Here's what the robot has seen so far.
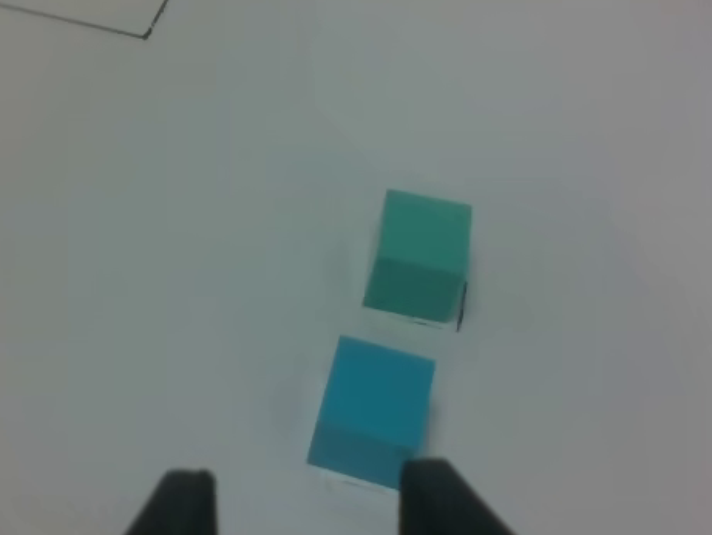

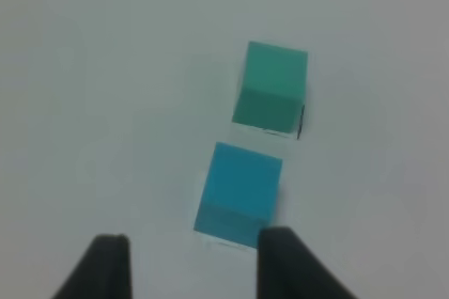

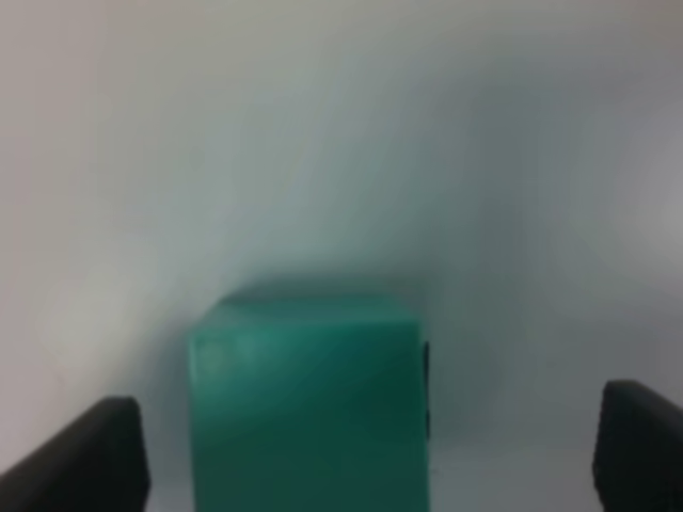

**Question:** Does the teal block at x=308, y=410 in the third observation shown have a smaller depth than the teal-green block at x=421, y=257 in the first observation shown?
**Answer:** yes

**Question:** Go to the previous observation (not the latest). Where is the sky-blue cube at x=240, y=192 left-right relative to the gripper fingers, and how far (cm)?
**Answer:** right 3.9 cm

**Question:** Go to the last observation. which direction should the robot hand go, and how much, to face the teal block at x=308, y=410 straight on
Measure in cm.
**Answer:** left 1.0 cm and up 1.0 cm

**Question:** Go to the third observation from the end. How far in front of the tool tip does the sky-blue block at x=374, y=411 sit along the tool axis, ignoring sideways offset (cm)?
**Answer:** around 20.8 cm

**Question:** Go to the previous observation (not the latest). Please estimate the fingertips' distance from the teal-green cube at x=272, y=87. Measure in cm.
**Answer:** around 29.5 cm

